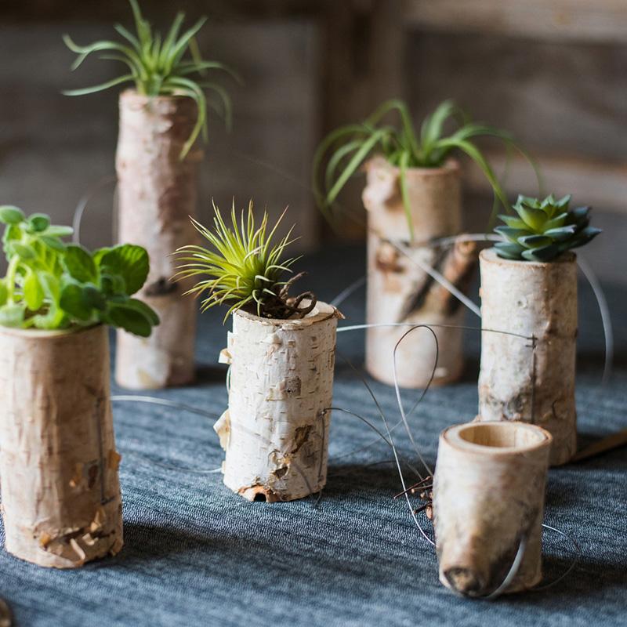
[request] Distance from the birch log vase at (157, 233) to the surface at (530, 15)? A rough figure will do.
[reply] Somewhere around 379 mm.
[request] Please report the distance between the lens and the surface at (451, 72). A rough figure will do.
[reply] The camera is 1107 mm from the surface at (451, 72).
[request] Assess if the surface at (38, 362) is at a larger distance from the camera than the birch log vase at (157, 233).
[reply] nope
[request] Which is the far one, the surface at (530, 15) or the surface at (165, 432)?
[reply] The more distant is the surface at (530, 15).
